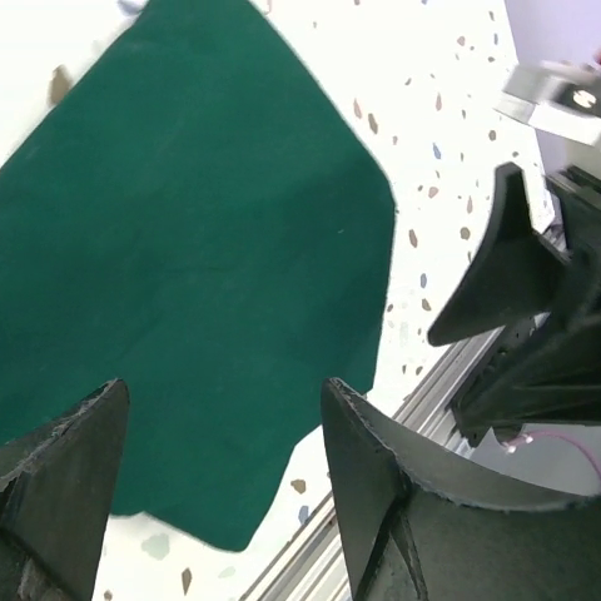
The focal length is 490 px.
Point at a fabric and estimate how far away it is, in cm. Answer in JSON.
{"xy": [182, 238], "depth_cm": 26.6}
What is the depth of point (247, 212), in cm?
28.9
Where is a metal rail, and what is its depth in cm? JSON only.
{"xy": [307, 572], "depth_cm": 41.0}
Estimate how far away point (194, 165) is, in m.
0.27
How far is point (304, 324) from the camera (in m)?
0.31
